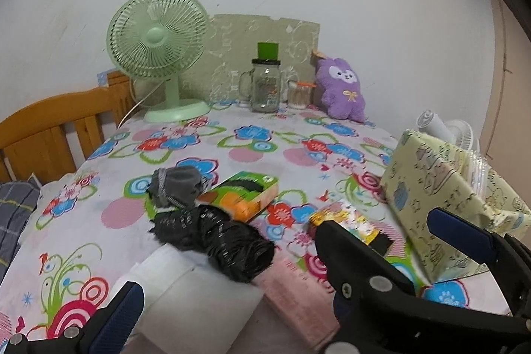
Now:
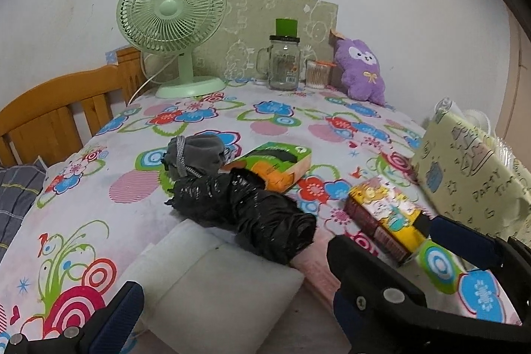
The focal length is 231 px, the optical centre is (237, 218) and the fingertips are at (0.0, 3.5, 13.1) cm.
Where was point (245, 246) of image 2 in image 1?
[215, 267]
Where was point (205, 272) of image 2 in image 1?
[184, 287]
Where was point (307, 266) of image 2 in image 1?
[266, 284]
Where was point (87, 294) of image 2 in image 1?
[84, 307]
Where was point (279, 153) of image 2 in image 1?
[248, 183]
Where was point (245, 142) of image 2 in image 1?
[222, 170]
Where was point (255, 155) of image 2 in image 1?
[227, 186]
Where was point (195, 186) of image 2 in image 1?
[172, 218]
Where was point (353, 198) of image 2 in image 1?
[313, 223]
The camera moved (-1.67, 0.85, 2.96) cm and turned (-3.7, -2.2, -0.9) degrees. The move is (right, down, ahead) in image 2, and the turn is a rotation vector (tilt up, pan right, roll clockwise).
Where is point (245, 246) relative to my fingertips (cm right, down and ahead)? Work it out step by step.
In image 1: (215, 267)
Lens distortion: small
With the camera's turn undone = (215, 267) rotated by (3.7, 2.2, 0.9) degrees = (223, 251)
Parallax in x = 223 − 245 = -22 px
Pixels from centre = 223 − 237 = -14 px
Depth = (focal length × move right − pixels from centre × move ahead) ÷ parallax = (231 × (-1.67) − (-14) × 2.96) ÷ (-22) = (-385.77 − (-41.44)) ÷ (-22) = -344.33 ÷ (-22) = 15.7 cm
Right of the camera = (x − centre x) × depth ÷ focal length = (245 − 237) × 15.7 ÷ 231 = 0.5 cm
Down from the camera = (y − centre y) × depth ÷ focal length = (246 − 218) × 15.7 ÷ 231 = 1.9 cm
From the fingertips = (right, down, depth) − fingertips = (0.5, 1.9, 15.7) − (0.0, 3.5, 13.1) = (0.5, -1.6, 2.6) cm
Between the fingers? no
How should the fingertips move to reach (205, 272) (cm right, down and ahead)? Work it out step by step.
In image 1: (184, 287)
Lens distortion: too large to triangulate
Estimated depth ≈ 12.3 cm
Right of the camera = (x − centre x) × depth ÷ focal length = (205 − 237) × 12.3 ÷ 231 = -1.7 cm
Down from the camera = (y − centre y) × depth ÷ focal length = (272 − 218) × 12.3 ÷ 231 = 2.9 cm
From the fingertips = (right, down, depth) − fingertips = (-1.7, 2.9, 12.3) − (0.0, 3.5, 13.1) = (-1.7, -0.6, -0.8) cm
Between the fingers? yes
